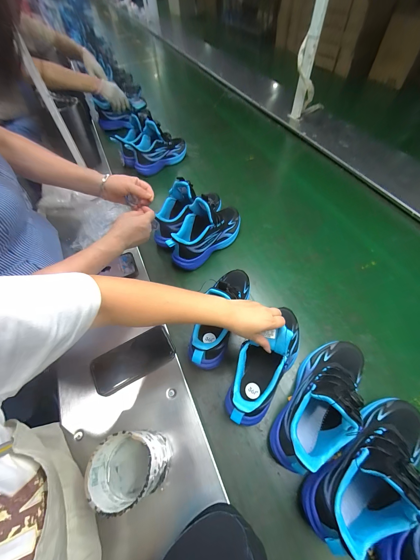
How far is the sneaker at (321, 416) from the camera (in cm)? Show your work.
Edges: (354, 345), (293, 472)
Real size parallel to the image plane ≈ 23.9 cm
Apparent size = √((354 − 293)² + (472 − 345)²) = 141 px
Focal length ≈ 230 px
Distance from the camera = focal length × real size / apparent size = 230 × 23.9 / 141 = 39.0 cm
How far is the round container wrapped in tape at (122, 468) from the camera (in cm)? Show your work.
Edges: (85, 473), (167, 472)
Real size parallel to the image plane ≈ 12.0 cm
Apparent size = √((167 − 85)² + (473 − 472)²) = 82 px
Distance from the camera = focal length × real size / apparent size = 230 × 12.0 / 82 = 33.7 cm
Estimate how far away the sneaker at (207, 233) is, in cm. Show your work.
Edges: (229, 207), (184, 270)
Real size parallel to the image plane ≈ 20.4 cm
Apparent size = √((229 − 184)² + (270 − 207)²) = 77 px
Distance from the camera = focal length × real size / apparent size = 230 × 20.4 / 77 = 60.9 cm
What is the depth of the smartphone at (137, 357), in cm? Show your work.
Edges: (93, 382), (170, 340)
Real size parallel to the image plane ≈ 17.9 cm
Apparent size = √((170 − 93)² + (382 − 340)²) = 88 px
Distance from the camera = focal length × real size / apparent size = 230 × 17.9 / 88 = 46.8 cm
